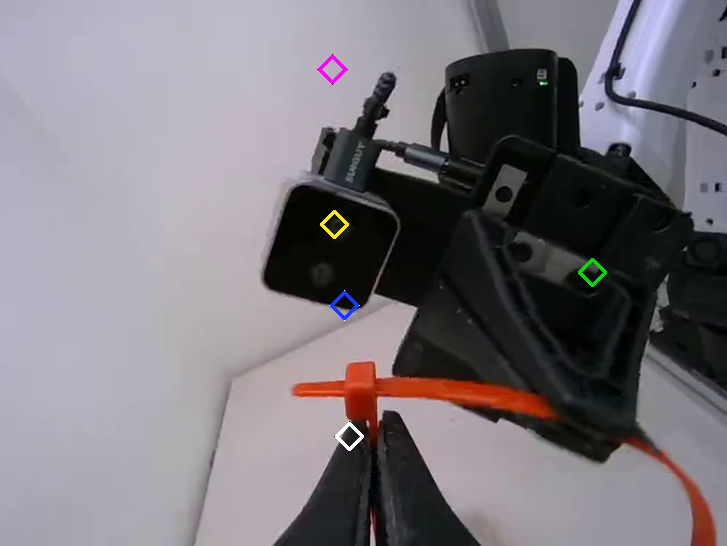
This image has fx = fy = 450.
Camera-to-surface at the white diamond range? roughly 8.1 centimetres
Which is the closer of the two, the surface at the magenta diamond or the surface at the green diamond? the surface at the green diamond
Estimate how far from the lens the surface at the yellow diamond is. roughly 14.8 centimetres
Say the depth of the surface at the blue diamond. roughly 15.8 centimetres
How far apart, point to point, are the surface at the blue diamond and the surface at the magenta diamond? roughly 75.3 centimetres
